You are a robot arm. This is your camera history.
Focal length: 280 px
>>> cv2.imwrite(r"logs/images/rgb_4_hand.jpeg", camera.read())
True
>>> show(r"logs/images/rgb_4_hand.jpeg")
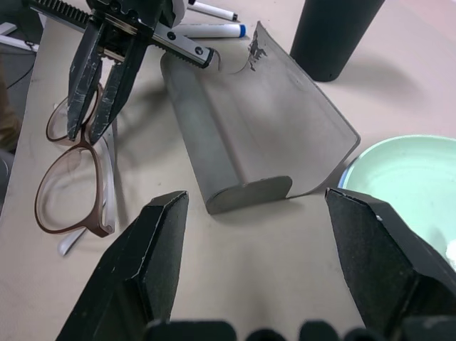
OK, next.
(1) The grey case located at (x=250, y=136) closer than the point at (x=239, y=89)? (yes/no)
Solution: yes
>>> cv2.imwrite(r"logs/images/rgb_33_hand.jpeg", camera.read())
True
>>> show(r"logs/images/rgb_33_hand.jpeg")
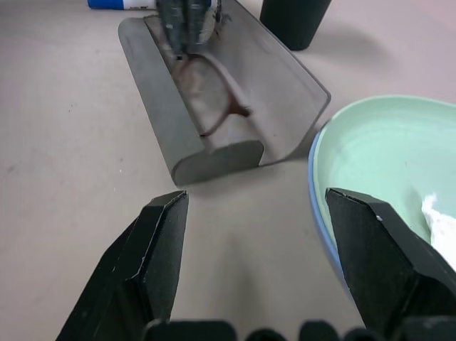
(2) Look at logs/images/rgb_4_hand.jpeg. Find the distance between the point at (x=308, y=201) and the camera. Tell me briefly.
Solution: Close to 7.5in.
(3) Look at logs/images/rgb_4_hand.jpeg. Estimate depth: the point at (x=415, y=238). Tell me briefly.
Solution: About 2.6in.
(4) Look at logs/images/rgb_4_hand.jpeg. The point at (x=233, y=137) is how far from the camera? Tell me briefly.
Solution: I'd say 8.5in.
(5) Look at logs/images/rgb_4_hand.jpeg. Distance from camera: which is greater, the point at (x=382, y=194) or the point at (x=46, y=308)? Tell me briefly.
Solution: The point at (x=382, y=194) is farther.
